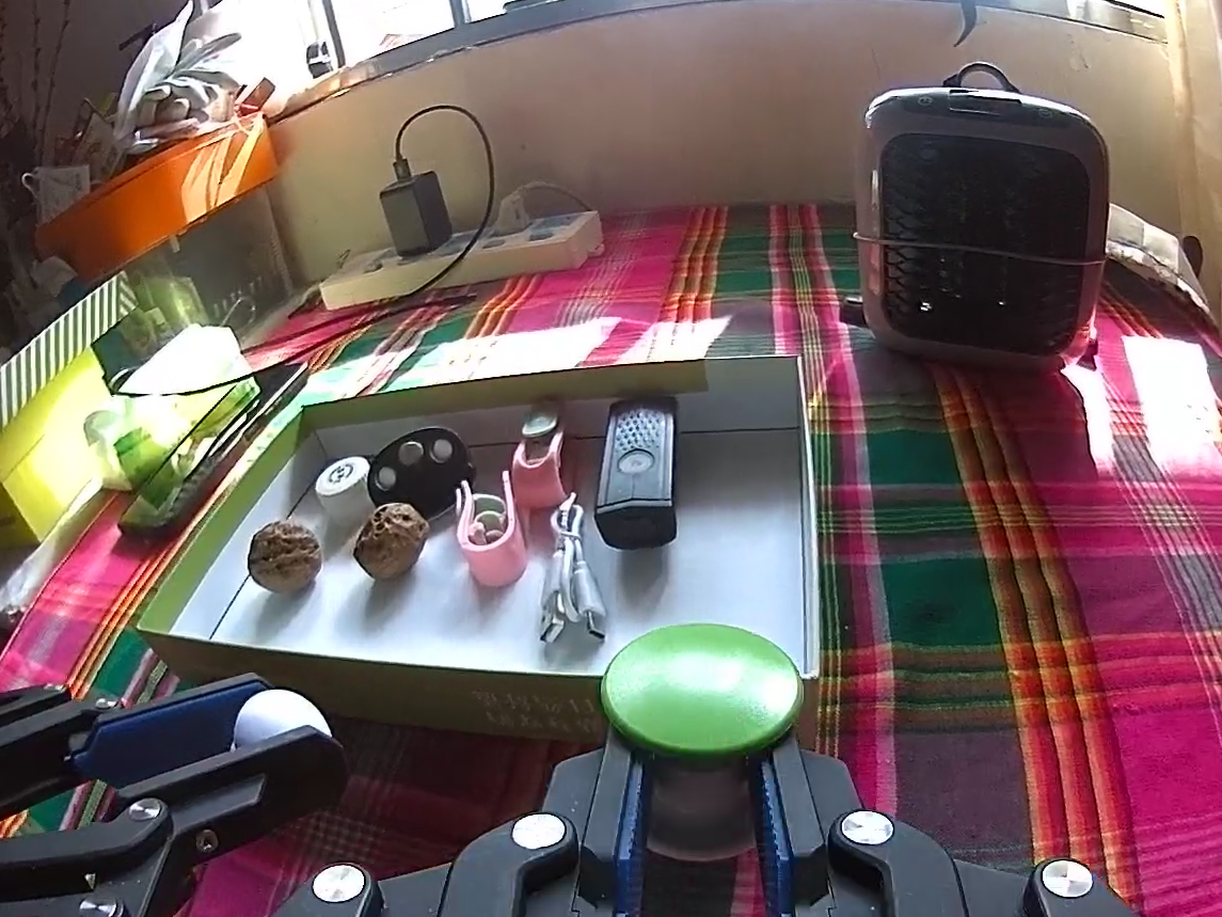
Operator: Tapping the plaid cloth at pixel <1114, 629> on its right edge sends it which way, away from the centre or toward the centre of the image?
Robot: toward the centre
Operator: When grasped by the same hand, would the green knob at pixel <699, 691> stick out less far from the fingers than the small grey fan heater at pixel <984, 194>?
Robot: yes
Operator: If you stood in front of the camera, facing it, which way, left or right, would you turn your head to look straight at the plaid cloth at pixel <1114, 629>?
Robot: left
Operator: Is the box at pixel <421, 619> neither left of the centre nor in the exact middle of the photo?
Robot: no
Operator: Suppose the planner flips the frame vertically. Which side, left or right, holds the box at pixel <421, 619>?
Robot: left
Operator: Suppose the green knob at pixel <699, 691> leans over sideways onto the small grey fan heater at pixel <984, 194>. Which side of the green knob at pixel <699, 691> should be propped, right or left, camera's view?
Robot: right
